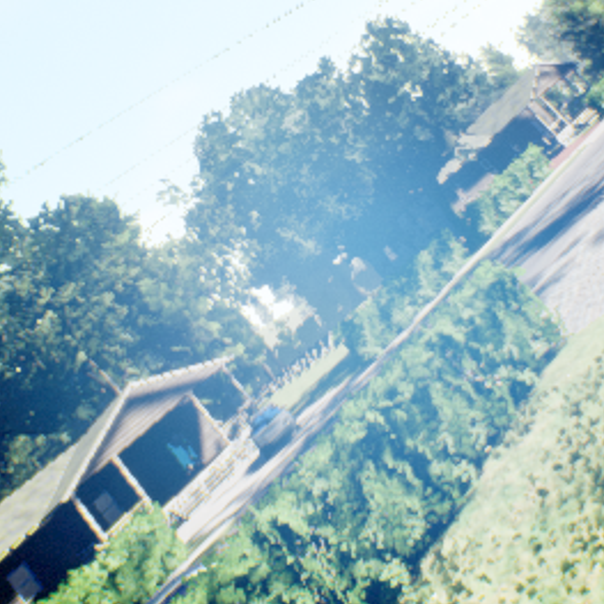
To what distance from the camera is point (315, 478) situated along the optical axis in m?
10.3

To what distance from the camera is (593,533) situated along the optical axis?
768cm

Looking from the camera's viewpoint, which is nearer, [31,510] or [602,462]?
[602,462]

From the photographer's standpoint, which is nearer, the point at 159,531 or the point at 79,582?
the point at 79,582

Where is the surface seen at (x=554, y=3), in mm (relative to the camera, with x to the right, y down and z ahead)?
(22800, -26902, 62155)

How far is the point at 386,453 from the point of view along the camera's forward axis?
36.4 ft

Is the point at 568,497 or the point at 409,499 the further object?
the point at 409,499

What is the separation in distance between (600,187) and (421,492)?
19.5 m

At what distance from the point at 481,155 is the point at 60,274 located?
118 ft

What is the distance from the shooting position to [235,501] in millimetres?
29721

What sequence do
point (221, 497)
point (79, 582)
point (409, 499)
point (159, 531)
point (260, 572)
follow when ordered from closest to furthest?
1. point (260, 572)
2. point (409, 499)
3. point (79, 582)
4. point (159, 531)
5. point (221, 497)

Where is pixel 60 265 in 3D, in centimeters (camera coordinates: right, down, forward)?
(-1894, -326, 5847)

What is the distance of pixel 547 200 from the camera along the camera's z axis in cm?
3546

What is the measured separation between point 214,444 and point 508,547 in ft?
121

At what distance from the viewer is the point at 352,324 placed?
33767mm

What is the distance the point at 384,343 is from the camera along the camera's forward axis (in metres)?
34.5

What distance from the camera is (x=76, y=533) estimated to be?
39.8m

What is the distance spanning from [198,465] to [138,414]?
964cm

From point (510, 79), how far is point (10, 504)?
57.7 m

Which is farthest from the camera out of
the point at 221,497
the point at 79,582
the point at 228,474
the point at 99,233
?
the point at 99,233

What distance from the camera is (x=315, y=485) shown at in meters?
10.2

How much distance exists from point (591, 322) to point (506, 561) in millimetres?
5894

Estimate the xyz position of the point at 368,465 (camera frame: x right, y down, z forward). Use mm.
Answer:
(935, 2156, 10751)
